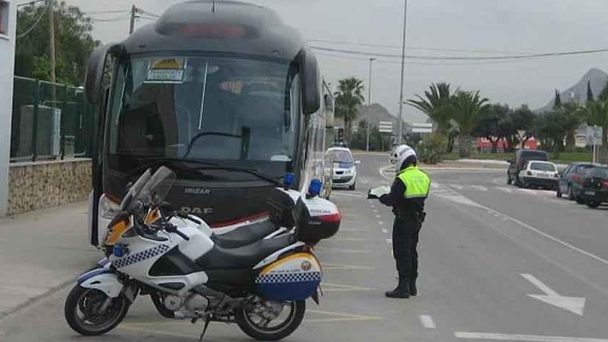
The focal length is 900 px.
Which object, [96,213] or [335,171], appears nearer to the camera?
[96,213]

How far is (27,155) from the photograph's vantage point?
62.1 feet

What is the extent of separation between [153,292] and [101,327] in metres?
0.55

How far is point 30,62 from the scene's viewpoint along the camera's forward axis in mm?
51353

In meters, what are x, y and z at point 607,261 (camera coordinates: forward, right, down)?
(15.77, 5.34, 1.58)

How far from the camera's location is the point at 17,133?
18300mm

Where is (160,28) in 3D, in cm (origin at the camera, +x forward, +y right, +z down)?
(1144, -183, -182)

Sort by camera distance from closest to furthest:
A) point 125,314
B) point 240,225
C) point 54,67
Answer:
point 125,314, point 240,225, point 54,67

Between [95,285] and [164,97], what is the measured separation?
3727 mm

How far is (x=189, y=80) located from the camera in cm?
1094

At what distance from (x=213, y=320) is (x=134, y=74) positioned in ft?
14.3

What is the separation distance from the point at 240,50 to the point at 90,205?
109 inches

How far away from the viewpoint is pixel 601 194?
31268 mm

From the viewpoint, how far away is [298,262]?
7.78 m

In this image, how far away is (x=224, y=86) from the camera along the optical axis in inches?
430

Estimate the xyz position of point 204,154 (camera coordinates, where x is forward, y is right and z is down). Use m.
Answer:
(10.60, -1.18, -0.20)

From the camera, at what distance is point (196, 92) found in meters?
10.9

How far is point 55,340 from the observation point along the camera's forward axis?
7.85m

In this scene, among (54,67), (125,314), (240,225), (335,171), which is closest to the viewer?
(125,314)

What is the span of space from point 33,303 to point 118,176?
1.87 metres

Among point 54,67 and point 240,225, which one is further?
point 54,67

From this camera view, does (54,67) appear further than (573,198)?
Yes

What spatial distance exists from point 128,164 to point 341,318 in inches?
131
